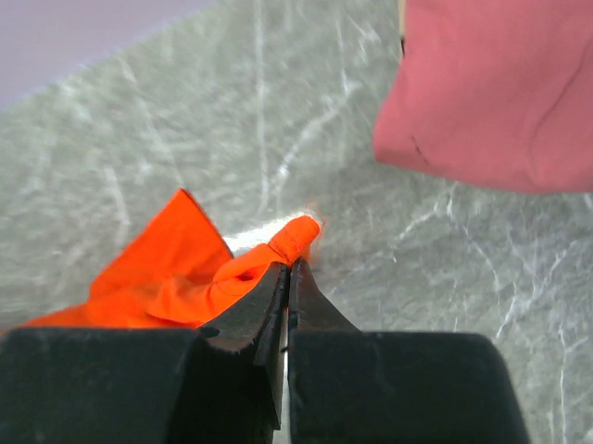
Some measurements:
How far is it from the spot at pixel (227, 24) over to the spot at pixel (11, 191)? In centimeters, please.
Roughly 46.7 cm.
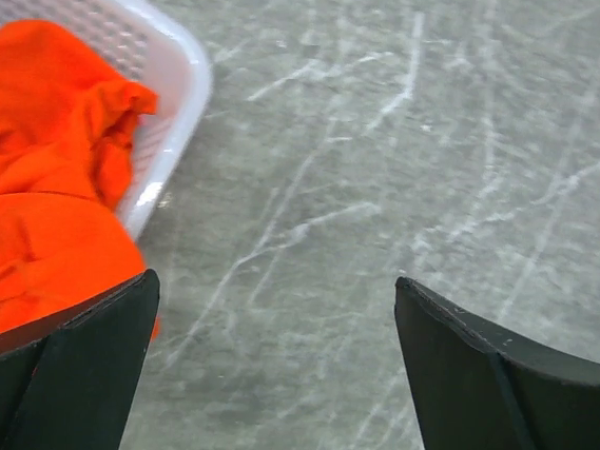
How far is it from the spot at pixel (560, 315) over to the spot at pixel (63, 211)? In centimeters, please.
Roughly 54.9 cm.
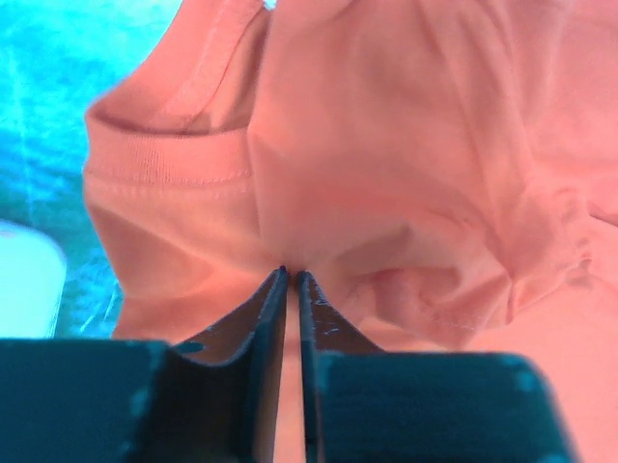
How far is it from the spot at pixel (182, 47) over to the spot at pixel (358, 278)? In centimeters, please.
Roughly 12.6 cm.
